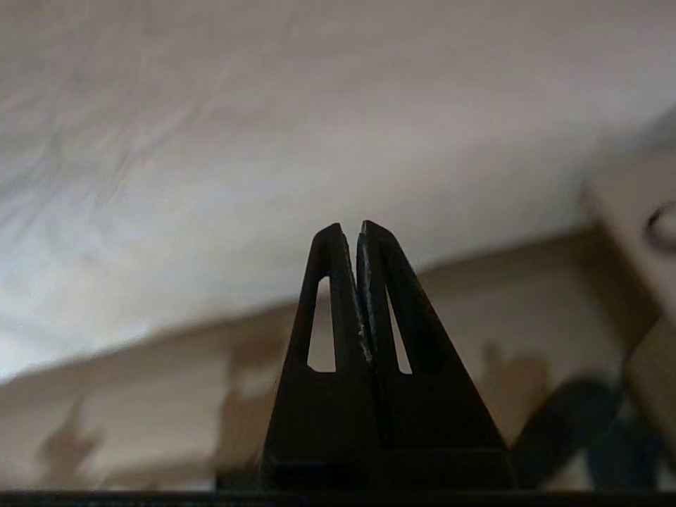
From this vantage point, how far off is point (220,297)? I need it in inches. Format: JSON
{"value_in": 28.9}
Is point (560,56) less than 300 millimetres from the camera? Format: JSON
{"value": false}
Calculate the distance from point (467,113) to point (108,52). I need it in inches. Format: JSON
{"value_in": 29.2}
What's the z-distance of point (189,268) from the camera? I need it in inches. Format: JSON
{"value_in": 26.5}
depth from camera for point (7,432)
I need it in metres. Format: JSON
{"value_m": 1.124}
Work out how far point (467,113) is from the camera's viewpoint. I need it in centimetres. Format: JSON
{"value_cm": 60.2}
